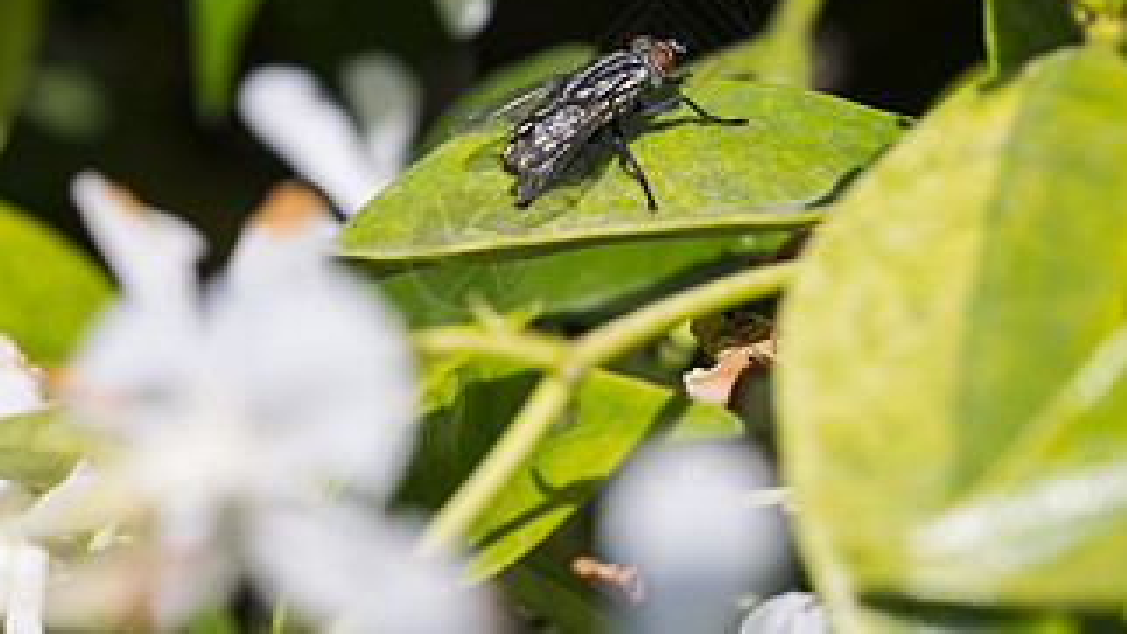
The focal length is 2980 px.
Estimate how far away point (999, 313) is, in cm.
9.3
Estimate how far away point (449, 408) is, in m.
0.117
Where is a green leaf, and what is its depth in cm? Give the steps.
Pixel: (614, 201)
Endpoints: (341, 236), (901, 131)
Size in pixels = sqrt((901 - 341)^2 + (236 - 131)^2) = 570 px
Physical size ≈ 2.2 cm
Depth = focal length * physical size / size in pixels = 2980 * 2.2 / 570 = 11.5 cm
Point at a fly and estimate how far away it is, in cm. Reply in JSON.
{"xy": [586, 113], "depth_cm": 12.1}
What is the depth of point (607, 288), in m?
0.134
